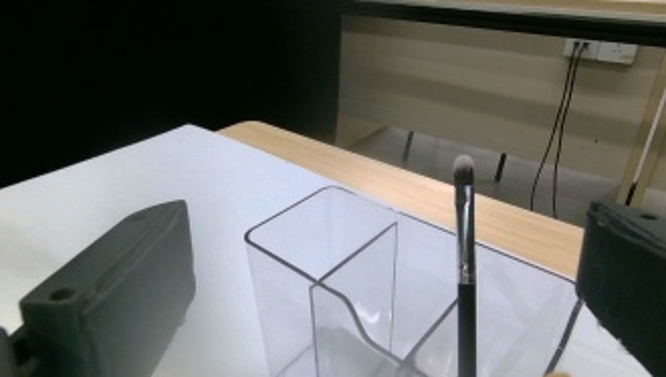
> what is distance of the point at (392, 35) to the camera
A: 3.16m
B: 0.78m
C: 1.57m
C
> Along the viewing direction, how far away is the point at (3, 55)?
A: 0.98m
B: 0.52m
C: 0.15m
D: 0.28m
A
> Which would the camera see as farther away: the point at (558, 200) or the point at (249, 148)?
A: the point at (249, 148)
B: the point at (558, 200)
B
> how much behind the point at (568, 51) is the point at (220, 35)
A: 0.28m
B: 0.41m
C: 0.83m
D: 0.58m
A
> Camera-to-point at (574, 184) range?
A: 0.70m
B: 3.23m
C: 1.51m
C
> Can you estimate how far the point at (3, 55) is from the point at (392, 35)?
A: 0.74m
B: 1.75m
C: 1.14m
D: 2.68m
C
